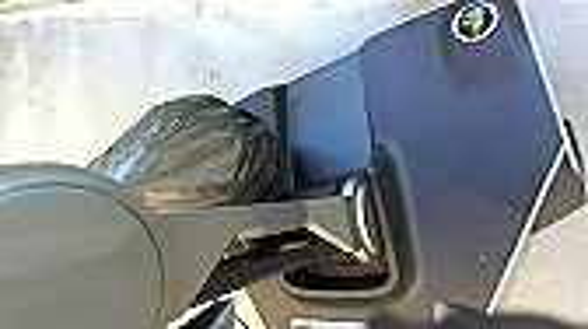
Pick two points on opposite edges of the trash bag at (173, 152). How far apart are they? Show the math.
Physical size ≈ 25.5 cm
Edges: (106, 152), (274, 152)
Size in the image = 274 - 106 = 168 px
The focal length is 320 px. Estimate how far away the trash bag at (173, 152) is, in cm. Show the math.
Distance = focal length × physical size / size in the image = 320 × 25.5 / 168 = 48.6 cm
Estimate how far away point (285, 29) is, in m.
0.94
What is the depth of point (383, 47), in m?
0.50
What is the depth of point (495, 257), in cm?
38.9
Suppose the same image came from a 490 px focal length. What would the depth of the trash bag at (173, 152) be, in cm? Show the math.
Distance = focal length × physical size / size in the image = 490 × 25.5 / 168 = 74.4 cm
